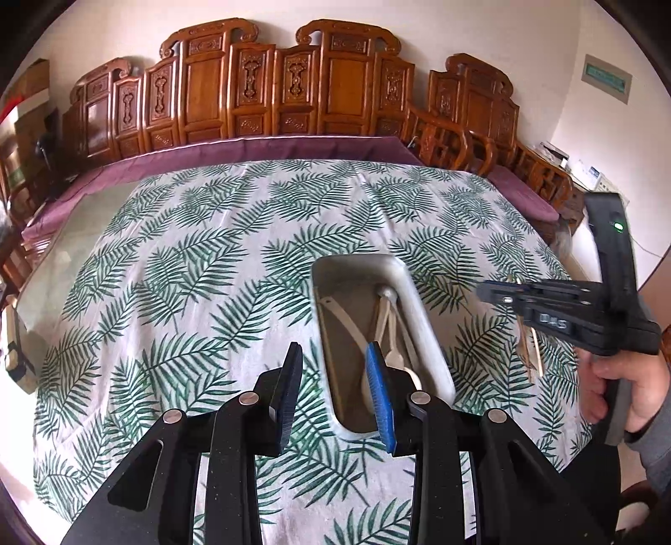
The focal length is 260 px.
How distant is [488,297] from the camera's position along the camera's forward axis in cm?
21.2

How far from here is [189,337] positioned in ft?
0.921

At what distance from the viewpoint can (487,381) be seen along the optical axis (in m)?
0.282

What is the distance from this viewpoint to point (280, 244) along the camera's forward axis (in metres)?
0.404

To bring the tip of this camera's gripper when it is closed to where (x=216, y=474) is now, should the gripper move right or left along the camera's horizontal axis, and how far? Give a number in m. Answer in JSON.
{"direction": "left", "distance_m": 0.030}

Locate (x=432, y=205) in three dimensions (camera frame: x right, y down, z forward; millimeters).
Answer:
(224, -185, 547)

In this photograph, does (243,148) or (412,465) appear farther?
(243,148)

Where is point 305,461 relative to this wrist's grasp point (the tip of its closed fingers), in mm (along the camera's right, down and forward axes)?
(-29, 139, 80)

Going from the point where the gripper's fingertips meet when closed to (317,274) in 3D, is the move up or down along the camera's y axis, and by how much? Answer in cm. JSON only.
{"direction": "up", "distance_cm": 4.9}

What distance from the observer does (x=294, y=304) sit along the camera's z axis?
333 mm

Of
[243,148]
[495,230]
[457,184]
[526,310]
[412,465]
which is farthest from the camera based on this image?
[243,148]

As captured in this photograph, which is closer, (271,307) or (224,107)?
(271,307)

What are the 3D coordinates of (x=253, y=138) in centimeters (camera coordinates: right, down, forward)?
(-38.3, -69.3, 102.9)

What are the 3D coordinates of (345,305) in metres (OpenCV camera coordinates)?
(0.013, 0.027, 0.336)

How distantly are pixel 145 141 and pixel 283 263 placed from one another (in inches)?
51.17

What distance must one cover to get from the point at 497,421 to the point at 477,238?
0.515m

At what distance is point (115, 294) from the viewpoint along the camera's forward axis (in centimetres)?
30.1

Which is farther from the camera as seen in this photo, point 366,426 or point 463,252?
point 463,252

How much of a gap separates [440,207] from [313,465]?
22.13 inches

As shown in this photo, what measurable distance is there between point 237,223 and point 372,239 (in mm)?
239

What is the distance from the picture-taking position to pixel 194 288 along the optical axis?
32.9cm

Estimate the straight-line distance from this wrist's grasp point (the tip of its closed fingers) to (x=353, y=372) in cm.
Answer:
16.4

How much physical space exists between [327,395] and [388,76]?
140.7 cm

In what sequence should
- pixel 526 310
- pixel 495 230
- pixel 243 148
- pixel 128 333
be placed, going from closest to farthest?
1. pixel 526 310
2. pixel 128 333
3. pixel 495 230
4. pixel 243 148

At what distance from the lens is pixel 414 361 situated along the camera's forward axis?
0.958 ft

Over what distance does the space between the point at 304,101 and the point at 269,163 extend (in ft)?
2.316

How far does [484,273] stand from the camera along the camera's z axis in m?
0.417
